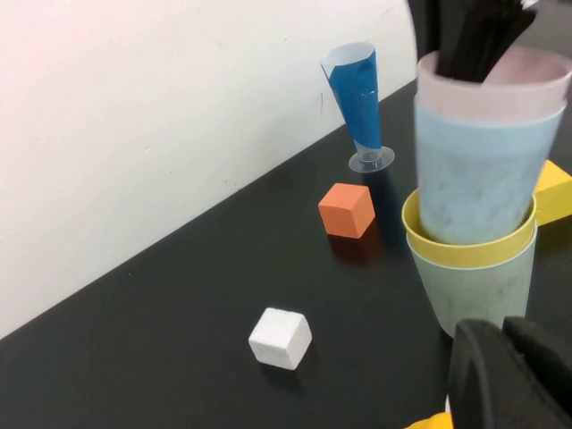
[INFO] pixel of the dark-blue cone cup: (358, 93)
